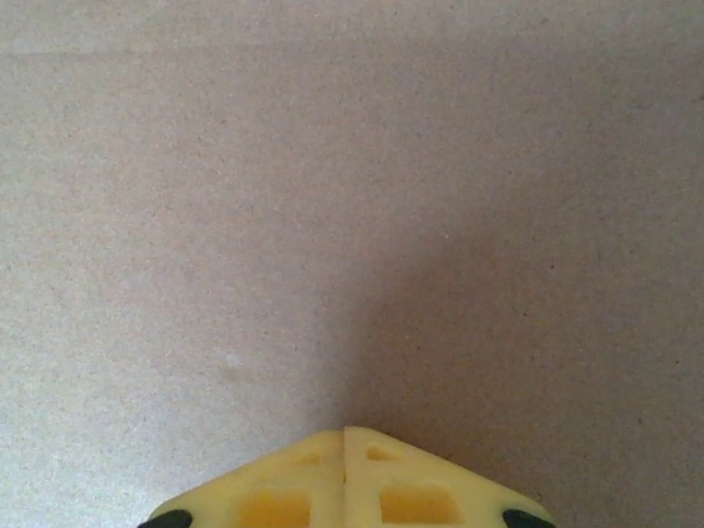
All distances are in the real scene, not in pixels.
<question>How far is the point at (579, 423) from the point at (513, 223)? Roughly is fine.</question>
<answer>36 mm</answer>
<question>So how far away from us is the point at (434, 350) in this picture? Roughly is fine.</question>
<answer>91 mm</answer>
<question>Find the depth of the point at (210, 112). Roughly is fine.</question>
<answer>101 mm</answer>
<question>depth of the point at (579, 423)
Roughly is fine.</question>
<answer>85 mm</answer>
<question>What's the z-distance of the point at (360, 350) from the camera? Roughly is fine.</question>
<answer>94 mm</answer>
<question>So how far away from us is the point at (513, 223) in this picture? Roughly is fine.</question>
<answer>88 mm</answer>
